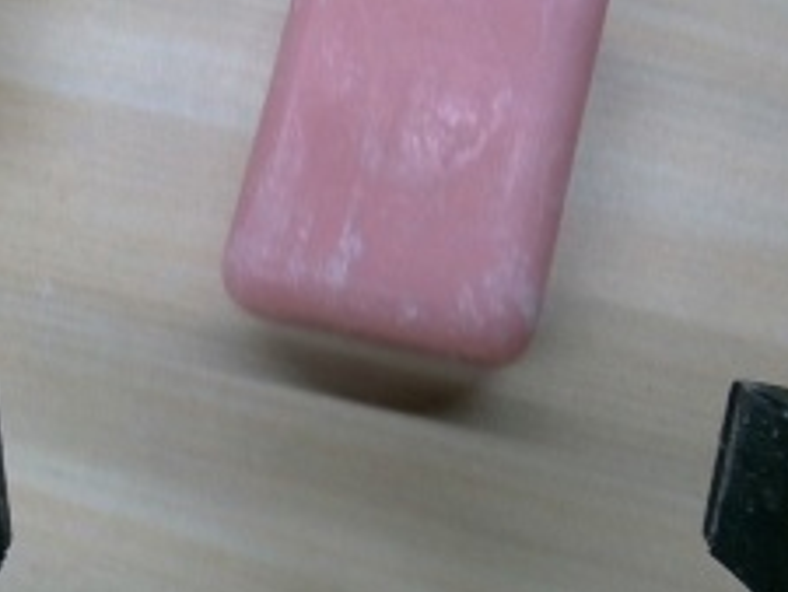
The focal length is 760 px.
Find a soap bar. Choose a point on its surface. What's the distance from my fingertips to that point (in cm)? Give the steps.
Where the fingertips would meet: pixel (349, 404), depth ≈ 11.2 cm
Soap bar: pixel (418, 141), depth ≈ 12.1 cm
Ahead = object depth - fingertip depth = 12.1 - 11.2 = 0.9 cm
Right of the fingertips ≈ 1.2 cm
Down from the fingertips ≈ -4.1 cm
Straight-line distance = √(ahead² + right² + down²) = √(0.9² + 1.2² + (-4.1)²) = 4.4 cm
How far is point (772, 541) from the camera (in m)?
0.085
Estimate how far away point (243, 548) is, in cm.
14.9
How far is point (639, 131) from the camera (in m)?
0.148
